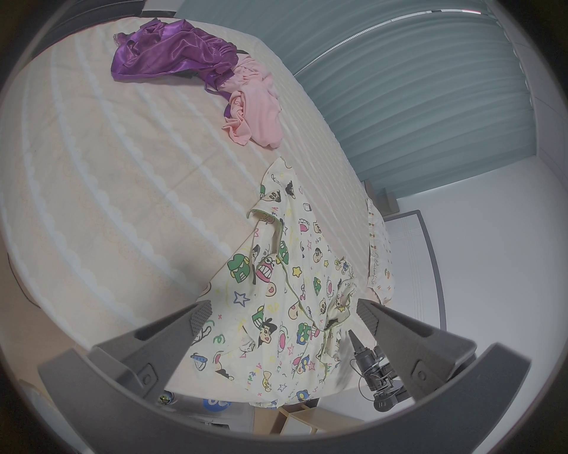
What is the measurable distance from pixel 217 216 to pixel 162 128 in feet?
0.597

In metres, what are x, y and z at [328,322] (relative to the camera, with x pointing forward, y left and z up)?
(0.377, -0.128, -0.267)

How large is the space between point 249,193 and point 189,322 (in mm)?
260

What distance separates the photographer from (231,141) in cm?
28.9

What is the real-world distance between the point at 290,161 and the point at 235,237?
300 millimetres

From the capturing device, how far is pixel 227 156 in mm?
274

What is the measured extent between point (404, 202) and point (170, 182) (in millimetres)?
1935

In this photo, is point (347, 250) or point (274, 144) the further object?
point (347, 250)

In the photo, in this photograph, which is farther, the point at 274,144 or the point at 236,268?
the point at 274,144

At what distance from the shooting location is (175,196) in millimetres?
191

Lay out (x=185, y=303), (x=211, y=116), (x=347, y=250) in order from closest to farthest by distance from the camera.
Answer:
(x=185, y=303) < (x=211, y=116) < (x=347, y=250)

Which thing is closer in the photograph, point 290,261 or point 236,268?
point 236,268

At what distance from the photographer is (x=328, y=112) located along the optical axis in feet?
3.745

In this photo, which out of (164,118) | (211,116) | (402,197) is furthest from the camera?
(402,197)

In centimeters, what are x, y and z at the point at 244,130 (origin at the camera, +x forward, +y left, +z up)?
(28.9, 8.1, 20.8)

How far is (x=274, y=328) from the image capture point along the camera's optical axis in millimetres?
245

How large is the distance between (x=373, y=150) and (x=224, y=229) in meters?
1.595

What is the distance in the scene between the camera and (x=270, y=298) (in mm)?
258

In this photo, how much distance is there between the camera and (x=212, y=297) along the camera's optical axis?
18.3 centimetres

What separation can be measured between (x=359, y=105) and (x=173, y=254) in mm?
1575

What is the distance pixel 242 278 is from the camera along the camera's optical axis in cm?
23.4

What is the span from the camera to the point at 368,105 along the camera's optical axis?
0.974 meters

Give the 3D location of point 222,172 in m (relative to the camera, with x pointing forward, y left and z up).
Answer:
(0.259, 0.110, 0.100)
